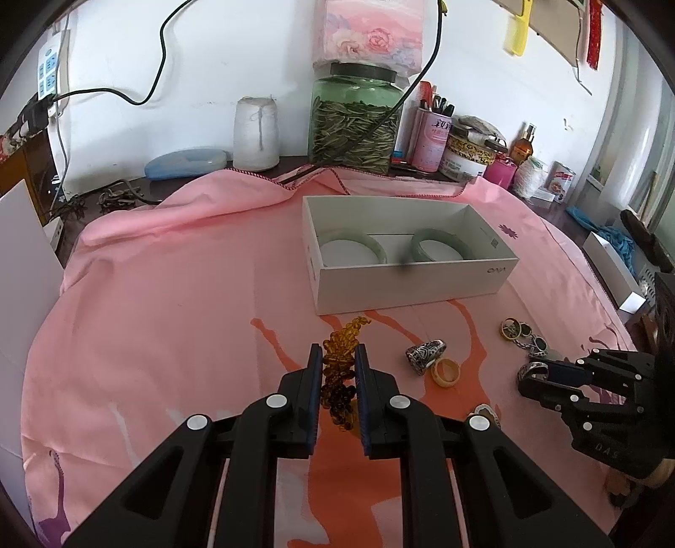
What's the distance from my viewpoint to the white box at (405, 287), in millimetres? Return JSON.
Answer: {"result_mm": 185}
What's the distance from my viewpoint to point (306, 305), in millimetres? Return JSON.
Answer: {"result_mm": 193}
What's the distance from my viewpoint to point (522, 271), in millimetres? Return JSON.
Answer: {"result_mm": 260}
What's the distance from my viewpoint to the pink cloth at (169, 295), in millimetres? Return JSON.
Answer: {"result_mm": 181}
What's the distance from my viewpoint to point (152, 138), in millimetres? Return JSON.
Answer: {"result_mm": 307}
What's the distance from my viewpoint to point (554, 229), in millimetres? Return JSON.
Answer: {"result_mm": 343}
